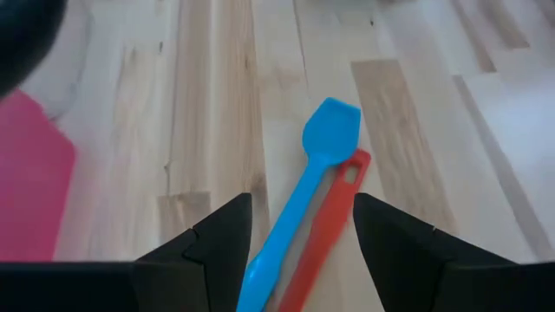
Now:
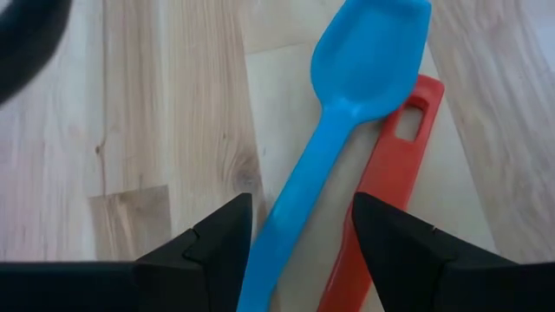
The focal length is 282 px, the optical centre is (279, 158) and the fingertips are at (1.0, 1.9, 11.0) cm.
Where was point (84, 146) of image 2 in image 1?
[156, 164]
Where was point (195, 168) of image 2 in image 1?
[227, 183]
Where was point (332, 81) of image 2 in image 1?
[314, 143]
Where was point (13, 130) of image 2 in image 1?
[109, 150]
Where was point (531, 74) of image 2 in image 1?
[419, 149]
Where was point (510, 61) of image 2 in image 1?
[410, 142]
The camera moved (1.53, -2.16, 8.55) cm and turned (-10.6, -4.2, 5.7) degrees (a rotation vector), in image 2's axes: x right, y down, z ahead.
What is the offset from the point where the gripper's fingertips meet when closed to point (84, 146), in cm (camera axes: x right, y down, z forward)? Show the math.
Same point in image 1: (156, 164)
Lens distortion: small
Without the rotation = (156, 164) rotated by (10.6, 4.2, -5.7) degrees = (177, 123)
Shift in x = 177 - 84 = 93 px
Pixels from centre = 177 - 279 = -102 px
Depth = (focal length * move right - pixels from centre * move ahead) / shift = (282 * 1.53 - (-102) * 8.55) / 93 = (431.46 - (-872.1)) / 93 = 1303.56 / 93 = 14.0 cm
Right of the camera = (x - centre x) * depth / focal length = (84 - 279) * 14.0 / 282 = -9.7 cm
Down from the camera = (y - centre y) * depth / focal length = (146 - 158) * 14.0 / 282 = -0.6 cm
Offset = (right, down, depth) - fingertips = (-9.7, -0.6, 14.0) - (1.0, 1.9, 11.0) = (-10.7, -2.5, 3.0) cm
Would closing now pinch that exact spot? no
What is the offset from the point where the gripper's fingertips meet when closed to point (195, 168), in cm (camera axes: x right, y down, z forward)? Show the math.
Same point in image 1: (227, 183)
Lens distortion: small
Without the rotation = (227, 183) rotated by (10.6, 4.2, -5.7) degrees = (248, 135)
Shift in x = 248 - 195 = 53 px
Pixels from centre = 248 - 279 = -31 px
Depth = (focal length * move right - pixels from centre * move ahead) / shift = (282 * 1.53 - (-31) * 8.55) / 53 = (431.46 - (-265.05)) / 53 = 696.51 / 53 = 13.1 cm
Right of the camera = (x - centre x) * depth / focal length = (195 - 279) * 13.1 / 282 = -3.9 cm
Down from the camera = (y - centre y) * depth / focal length = (168 - 158) * 13.1 / 282 = 0.5 cm
Offset = (right, down, depth) - fingertips = (-3.9, 0.5, 13.1) - (1.0, 1.9, 11.0) = (-4.9, -1.4, 2.1) cm
Would closing now pinch that exact spot? no
